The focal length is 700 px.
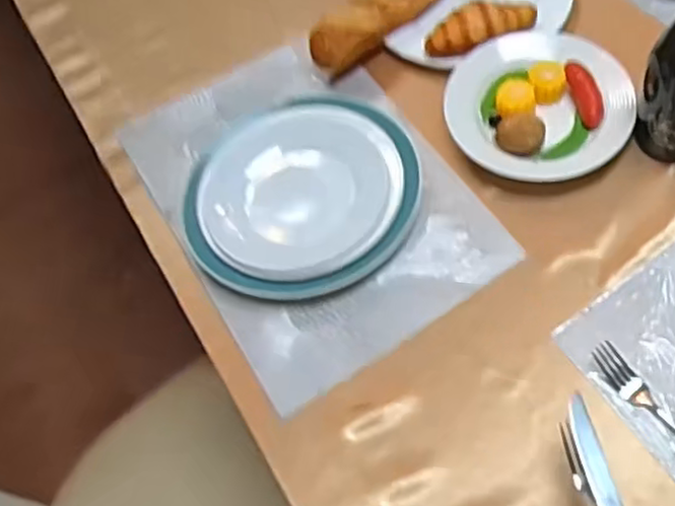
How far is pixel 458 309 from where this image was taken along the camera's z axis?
74.5cm

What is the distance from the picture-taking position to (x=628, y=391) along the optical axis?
0.631 meters

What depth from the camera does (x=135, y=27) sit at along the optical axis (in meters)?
1.017

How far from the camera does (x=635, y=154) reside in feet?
2.524

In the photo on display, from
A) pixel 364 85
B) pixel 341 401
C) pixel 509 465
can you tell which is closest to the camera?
pixel 509 465

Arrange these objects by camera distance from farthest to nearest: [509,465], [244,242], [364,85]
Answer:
[364,85]
[244,242]
[509,465]

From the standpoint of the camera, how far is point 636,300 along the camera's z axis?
69.0 centimetres

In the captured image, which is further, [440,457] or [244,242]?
[244,242]

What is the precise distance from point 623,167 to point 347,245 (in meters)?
0.332

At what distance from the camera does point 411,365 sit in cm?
72.1

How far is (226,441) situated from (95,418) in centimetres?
92.7

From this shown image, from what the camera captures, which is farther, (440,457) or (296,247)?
(296,247)

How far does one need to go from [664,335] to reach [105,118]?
756 mm

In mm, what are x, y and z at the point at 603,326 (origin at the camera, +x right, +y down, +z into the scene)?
(275, 76, 685)

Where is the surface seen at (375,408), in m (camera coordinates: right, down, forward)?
(0.041, 0.154, 0.706)

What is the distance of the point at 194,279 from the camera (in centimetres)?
84.1

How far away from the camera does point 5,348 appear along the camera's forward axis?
1.827 m

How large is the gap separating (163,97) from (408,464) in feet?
1.957

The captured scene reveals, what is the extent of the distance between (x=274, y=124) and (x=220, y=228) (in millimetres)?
166

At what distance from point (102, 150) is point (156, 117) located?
0.080 meters

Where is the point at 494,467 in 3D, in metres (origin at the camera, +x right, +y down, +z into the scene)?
(0.150, 0.202, 0.647)

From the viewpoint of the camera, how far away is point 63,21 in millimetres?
1063

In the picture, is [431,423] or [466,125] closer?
[431,423]
